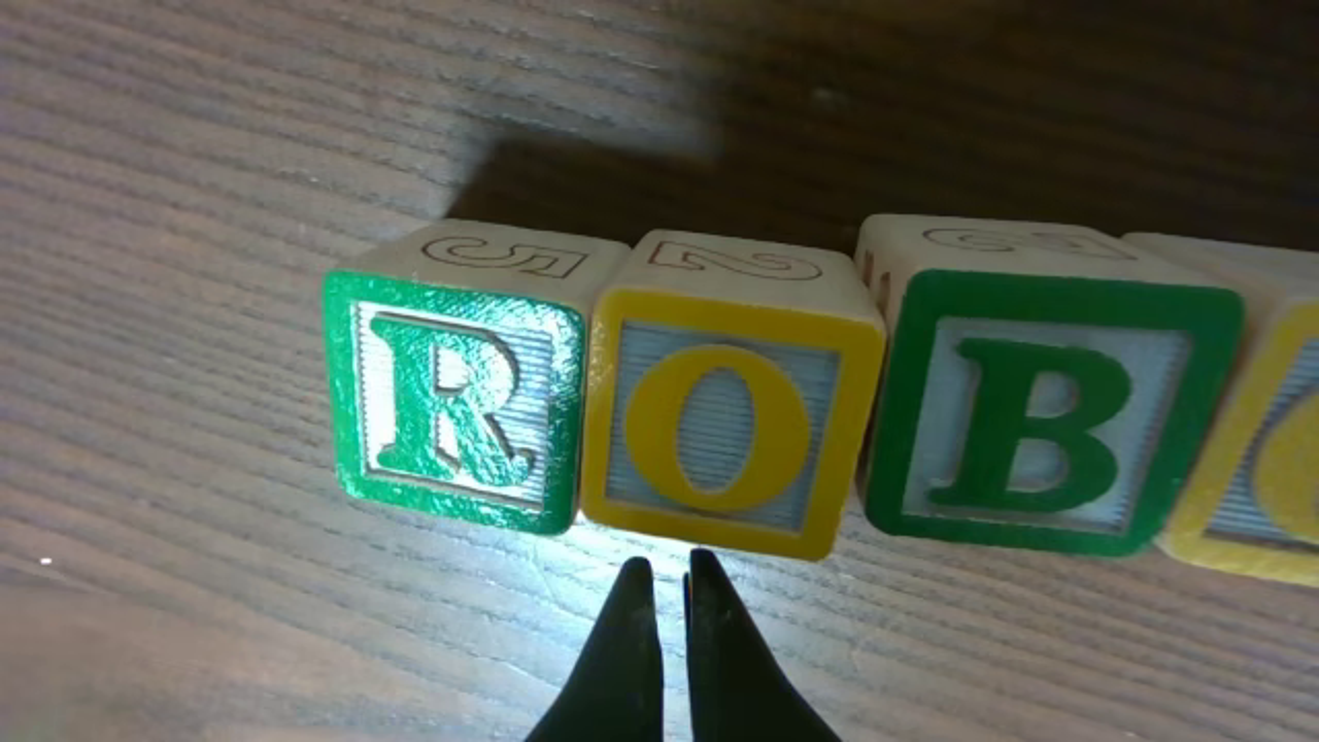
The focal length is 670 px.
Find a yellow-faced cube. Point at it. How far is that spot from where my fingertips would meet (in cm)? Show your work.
Where the fingertips would meet: at (651, 614), depth ≈ 9.5 cm
Yellow-faced cube: at (734, 322), depth ≈ 6.7 cm
Forward = object depth - fingertip depth = 6.7 - 9.5 = -2.8 cm
Right of the fingertips ≈ 0.8 cm
Down from the fingertips ≈ -3.9 cm
Total distance = √(forward² + right² + down²) = √((-2.8)² + 0.8² + (-3.9)²) = 4.9 cm
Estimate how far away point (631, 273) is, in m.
0.07
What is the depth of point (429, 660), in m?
0.14
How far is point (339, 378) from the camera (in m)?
0.08
